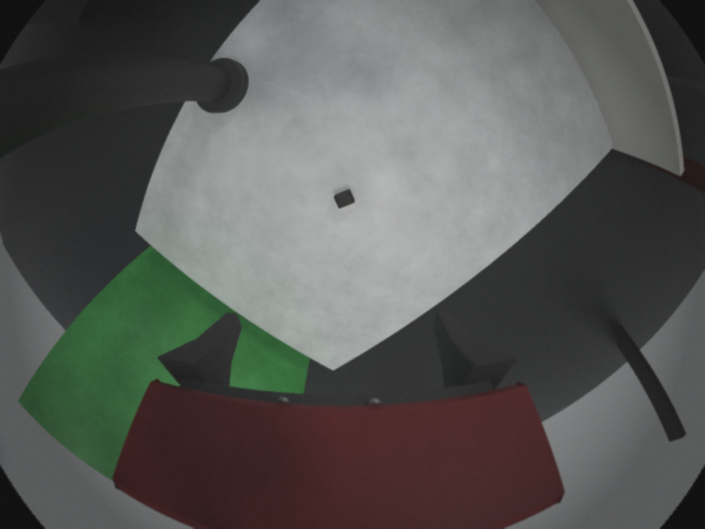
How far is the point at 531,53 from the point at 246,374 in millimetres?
922

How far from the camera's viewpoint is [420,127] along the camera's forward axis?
0.32 m

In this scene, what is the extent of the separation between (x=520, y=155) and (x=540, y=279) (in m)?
1.22

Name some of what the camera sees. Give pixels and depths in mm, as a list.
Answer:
- plug (345, 201): 367 mm

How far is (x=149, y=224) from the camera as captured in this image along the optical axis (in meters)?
0.41

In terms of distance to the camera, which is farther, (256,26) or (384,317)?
(384,317)

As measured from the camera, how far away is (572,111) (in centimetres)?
26.3

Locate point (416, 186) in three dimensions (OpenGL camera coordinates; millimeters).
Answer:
(99, 120, -368)

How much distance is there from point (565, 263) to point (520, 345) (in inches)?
27.93

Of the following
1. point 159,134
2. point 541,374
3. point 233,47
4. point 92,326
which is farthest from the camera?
point 541,374

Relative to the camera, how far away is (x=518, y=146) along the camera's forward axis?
317mm

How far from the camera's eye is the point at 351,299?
49.1cm

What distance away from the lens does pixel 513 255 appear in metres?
1.11

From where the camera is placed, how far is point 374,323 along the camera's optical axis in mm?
525

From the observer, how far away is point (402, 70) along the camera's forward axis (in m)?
0.27

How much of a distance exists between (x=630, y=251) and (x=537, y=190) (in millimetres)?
1835

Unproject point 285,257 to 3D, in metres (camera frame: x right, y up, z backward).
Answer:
(-0.121, 0.013, -0.444)

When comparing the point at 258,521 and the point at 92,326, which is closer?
the point at 258,521
